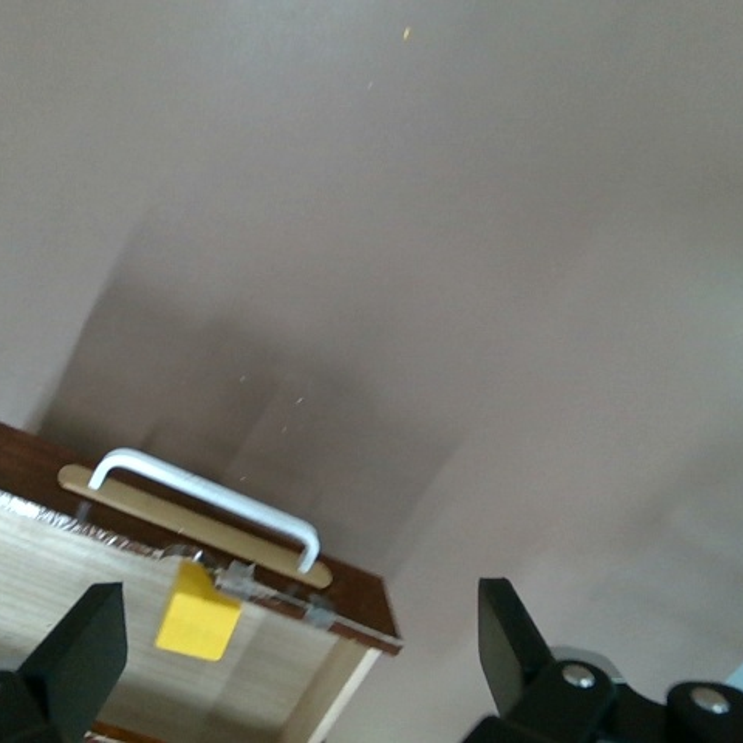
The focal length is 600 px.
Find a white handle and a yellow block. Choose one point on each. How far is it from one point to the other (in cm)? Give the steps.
White handle: pixel (130, 460), depth ≈ 39.6 cm
Yellow block: pixel (200, 618), depth ≈ 41.8 cm
Gap across the image ≈ 12.1 cm
Depth gap = 41.8 - 39.6 = 2.2 cm
Total distance = √(gap across the image² + depth gap²) = √(12.1² + 2.2²) = 12.3 cm
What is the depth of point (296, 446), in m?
0.569
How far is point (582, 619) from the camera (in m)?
0.679
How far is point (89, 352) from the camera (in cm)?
51.8
